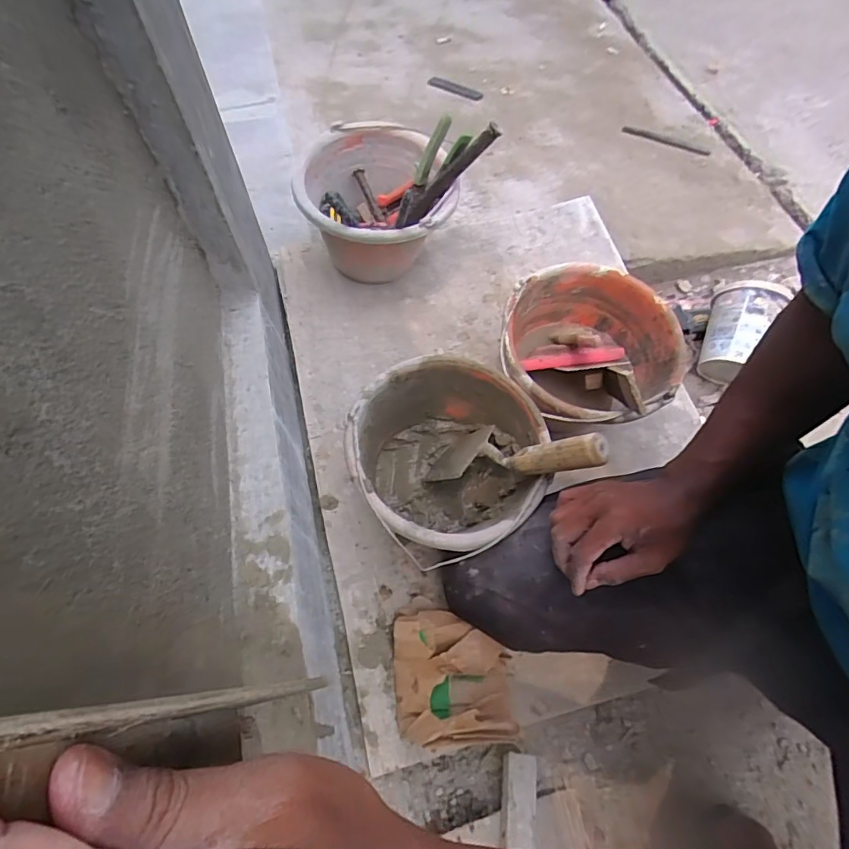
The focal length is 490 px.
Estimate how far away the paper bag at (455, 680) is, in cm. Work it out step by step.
Edges: (443, 610), (443, 750)
True span: about 16.5 cm
Span in pixels = 750 - 610 = 140 px
Depth = focal length * true span / span in pixels = 490 * 16.5 / 140 = 57.8 cm
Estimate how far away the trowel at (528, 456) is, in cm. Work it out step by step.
Edges: (436, 460), (607, 447)
True span: about 21.2 cm
Span in pixels = sqrt((607 - 436)^2 + (460 - 447)^2) = 171 px
Depth = focal length * true span / span in pixels = 490 * 21.2 / 171 = 60.7 cm
